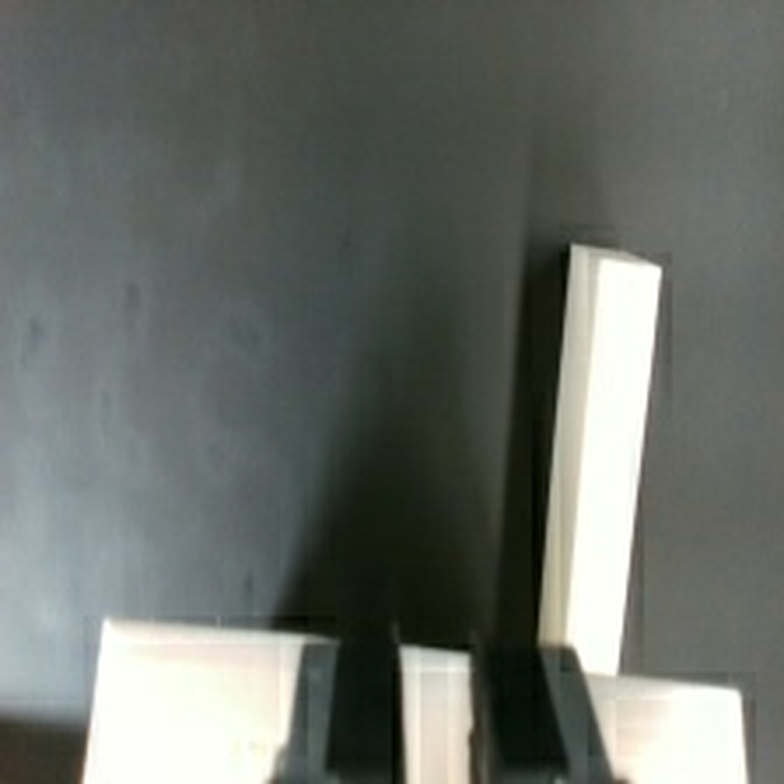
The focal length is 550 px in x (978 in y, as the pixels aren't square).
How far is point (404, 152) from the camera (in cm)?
20.6
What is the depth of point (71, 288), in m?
0.211
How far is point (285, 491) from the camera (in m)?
0.223
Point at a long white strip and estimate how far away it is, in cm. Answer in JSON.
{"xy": [614, 299], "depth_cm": 18.5}
